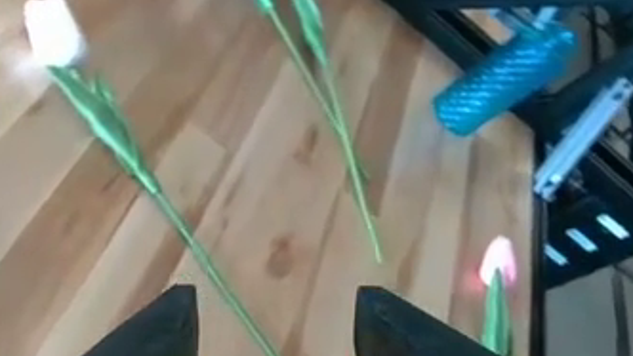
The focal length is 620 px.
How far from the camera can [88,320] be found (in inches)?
12.83

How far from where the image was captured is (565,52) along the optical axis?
61.4 centimetres

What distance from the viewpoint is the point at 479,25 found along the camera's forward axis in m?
0.806

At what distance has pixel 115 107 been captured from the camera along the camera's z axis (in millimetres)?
408

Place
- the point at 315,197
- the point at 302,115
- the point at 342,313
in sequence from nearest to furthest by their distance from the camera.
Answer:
1. the point at 342,313
2. the point at 315,197
3. the point at 302,115

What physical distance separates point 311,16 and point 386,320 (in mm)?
529

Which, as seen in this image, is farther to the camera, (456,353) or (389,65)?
(389,65)

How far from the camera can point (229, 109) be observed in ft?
1.586

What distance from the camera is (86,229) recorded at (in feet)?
1.157

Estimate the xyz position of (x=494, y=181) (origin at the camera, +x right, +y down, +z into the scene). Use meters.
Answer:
(0.184, 0.005, 0.683)

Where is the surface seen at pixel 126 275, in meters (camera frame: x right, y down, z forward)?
(-0.113, 0.058, 0.355)

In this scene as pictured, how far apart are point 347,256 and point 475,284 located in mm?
148

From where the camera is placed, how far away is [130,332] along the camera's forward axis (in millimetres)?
80

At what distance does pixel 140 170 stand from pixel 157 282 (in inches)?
3.02

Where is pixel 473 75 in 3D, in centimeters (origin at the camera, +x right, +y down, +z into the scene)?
(15.4, -10.2, 65.4)

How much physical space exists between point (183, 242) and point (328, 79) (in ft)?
0.831

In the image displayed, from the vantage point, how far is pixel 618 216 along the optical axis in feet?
2.776

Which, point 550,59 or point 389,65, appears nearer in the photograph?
point 550,59

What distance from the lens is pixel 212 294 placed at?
387 mm

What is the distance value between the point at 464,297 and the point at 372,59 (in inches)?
10.09

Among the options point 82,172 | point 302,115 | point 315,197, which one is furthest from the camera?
point 302,115

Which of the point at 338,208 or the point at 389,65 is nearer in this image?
the point at 338,208

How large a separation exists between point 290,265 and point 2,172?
0.204m
